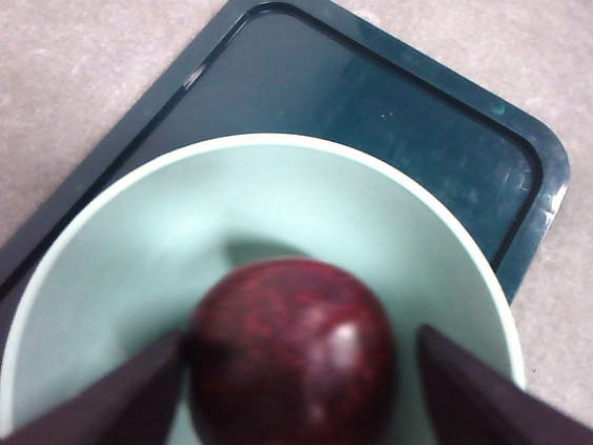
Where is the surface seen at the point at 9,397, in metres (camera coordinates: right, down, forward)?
(-0.062, 0.038, 0.104)

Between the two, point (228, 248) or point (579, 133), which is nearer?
point (228, 248)

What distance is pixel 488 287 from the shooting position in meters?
0.12

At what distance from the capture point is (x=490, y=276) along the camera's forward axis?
4.73 inches

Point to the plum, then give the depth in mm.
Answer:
(292,367), 105 mm

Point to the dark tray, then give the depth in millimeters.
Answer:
(380, 100), 204 millimeters

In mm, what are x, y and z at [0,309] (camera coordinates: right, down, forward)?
(-102, 30, 167)

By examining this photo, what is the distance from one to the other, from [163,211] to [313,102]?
9.0cm

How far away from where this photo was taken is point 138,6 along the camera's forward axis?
0.22 meters

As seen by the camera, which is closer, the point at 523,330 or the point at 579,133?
the point at 523,330

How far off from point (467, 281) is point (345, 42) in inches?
5.19

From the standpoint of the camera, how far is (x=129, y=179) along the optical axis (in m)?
0.13

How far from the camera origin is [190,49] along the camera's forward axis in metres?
0.21

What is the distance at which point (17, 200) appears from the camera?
0.18 m

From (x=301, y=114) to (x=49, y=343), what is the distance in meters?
0.13

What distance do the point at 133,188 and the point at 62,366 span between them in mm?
48

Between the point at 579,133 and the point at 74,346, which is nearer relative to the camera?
the point at 74,346

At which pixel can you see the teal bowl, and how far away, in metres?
(169, 235), 0.148 metres

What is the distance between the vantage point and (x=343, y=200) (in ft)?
0.47

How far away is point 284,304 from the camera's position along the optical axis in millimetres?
111
